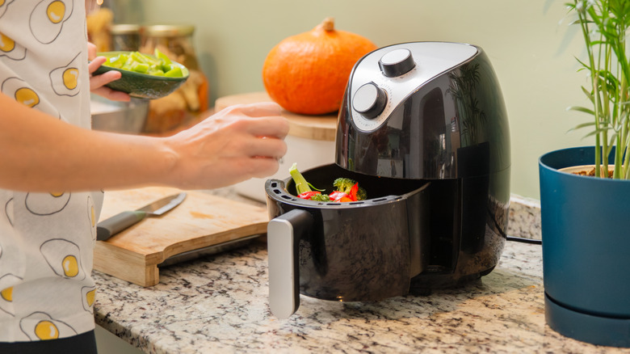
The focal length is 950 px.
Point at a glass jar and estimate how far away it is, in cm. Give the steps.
Location: (186, 91)
Edges: (171, 25), (179, 125)
Span in pixels = √((179 - 171)² + (125 - 25)²) = 100 px
True span ≈ 20.2 cm
Distance = focal length · true span / span in pixels = 950 · 20.2 / 100 = 191.9 cm
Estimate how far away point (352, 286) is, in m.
1.099
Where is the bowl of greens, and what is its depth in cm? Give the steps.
Location: (144, 73)
Edges: (100, 66), (185, 80)
Span in pixels = √((185 - 100)² + (80 - 66)²) = 86 px
True span ≈ 12.2 cm
Distance = focal length · true span / span in pixels = 950 · 12.2 / 86 = 134.8 cm
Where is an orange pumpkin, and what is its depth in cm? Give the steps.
Location: (313, 69)
Edges: (270, 97), (360, 35)
Span in pixels = √((360 - 270)² + (97 - 35)²) = 109 px
True span ≈ 17.0 cm
Distance = focal length · true span / span in pixels = 950 · 17.0 / 109 = 148.2 cm
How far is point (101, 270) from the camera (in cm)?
128.9
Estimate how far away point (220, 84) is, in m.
1.993
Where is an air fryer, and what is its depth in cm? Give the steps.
Location: (405, 180)
Edges: (287, 316), (488, 59)
Span in pixels = √((488 - 287)² + (316 - 59)²) = 326 px
True span ≈ 38.0 cm
Distance = focal length · true span / span in pixels = 950 · 38.0 / 326 = 110.7 cm
